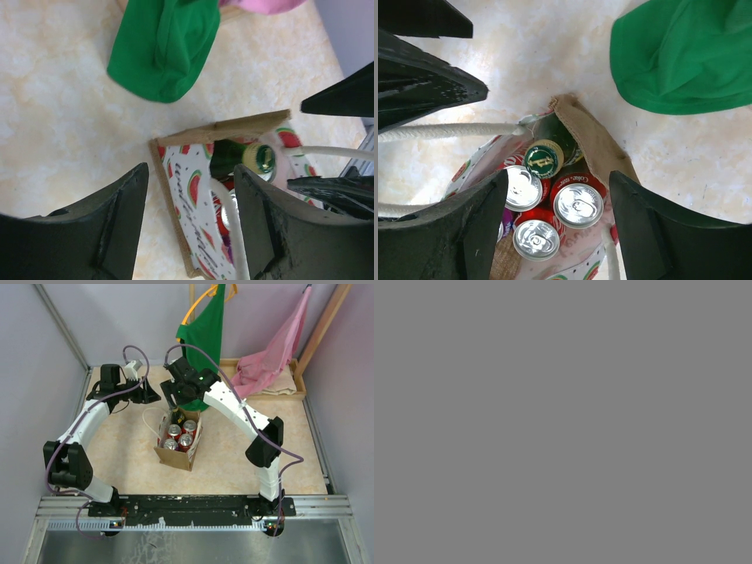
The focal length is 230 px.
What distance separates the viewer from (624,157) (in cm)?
34.0

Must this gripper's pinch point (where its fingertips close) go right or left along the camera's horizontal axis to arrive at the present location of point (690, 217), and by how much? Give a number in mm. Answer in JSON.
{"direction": "right", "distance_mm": 46}

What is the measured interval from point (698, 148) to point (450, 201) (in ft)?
1.147

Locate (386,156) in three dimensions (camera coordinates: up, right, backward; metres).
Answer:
(-0.025, -0.301, -0.381)

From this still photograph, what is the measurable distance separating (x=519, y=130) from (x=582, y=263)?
0.165 metres

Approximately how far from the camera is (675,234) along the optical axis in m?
0.065

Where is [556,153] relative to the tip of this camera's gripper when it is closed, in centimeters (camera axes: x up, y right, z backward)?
(1.2, -0.2, -1.4)

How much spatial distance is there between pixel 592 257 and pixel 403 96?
22.7 cm

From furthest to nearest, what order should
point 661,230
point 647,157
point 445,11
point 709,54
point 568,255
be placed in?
point 647,157 > point 568,255 > point 709,54 > point 445,11 > point 661,230

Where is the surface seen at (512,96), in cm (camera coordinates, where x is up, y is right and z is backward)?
(6.9, -7.8, -34.3)

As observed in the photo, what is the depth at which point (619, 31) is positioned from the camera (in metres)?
0.306

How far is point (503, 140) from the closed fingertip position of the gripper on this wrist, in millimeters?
106

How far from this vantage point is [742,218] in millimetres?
357

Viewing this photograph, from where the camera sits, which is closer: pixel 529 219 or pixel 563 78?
pixel 529 219

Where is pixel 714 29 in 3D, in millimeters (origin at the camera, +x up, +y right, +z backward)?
(109, 144, -218)

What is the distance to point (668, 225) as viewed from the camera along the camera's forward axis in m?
0.069

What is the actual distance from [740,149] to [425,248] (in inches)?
15.96

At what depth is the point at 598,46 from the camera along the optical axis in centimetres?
32.0

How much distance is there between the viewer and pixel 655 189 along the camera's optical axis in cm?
35.7

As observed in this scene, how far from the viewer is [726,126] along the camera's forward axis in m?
0.330

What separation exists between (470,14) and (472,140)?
18.5cm

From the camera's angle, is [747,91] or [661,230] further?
[747,91]

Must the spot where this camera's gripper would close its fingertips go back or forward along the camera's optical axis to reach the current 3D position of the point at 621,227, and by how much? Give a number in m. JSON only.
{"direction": "back", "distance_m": 0.027}

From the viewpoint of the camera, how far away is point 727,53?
0.243m

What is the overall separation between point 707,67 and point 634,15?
0.359 feet

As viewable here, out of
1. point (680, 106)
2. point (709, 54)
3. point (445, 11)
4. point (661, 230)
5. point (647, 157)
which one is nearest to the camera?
point (661, 230)

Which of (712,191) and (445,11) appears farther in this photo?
(712,191)
